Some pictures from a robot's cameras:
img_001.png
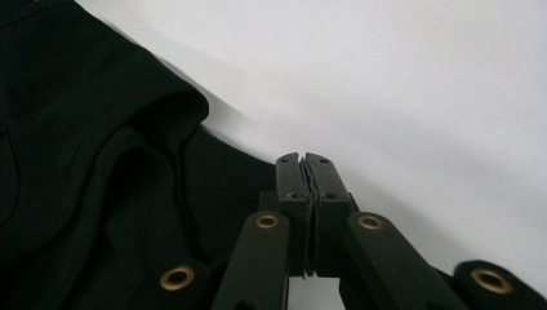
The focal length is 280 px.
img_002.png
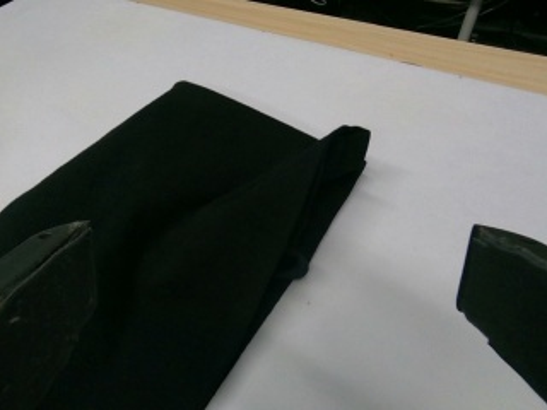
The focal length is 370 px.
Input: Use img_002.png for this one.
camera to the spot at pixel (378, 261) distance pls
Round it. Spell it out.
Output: Twenty-two centimetres
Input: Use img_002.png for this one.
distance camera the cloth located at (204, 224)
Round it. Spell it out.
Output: Twenty-three centimetres
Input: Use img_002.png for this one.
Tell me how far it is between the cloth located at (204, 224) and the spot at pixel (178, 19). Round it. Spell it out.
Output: Thirty-one centimetres
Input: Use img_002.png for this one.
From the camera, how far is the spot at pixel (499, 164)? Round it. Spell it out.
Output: Twenty-six centimetres
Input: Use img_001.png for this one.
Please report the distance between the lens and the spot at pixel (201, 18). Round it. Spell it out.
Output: Twenty-five centimetres
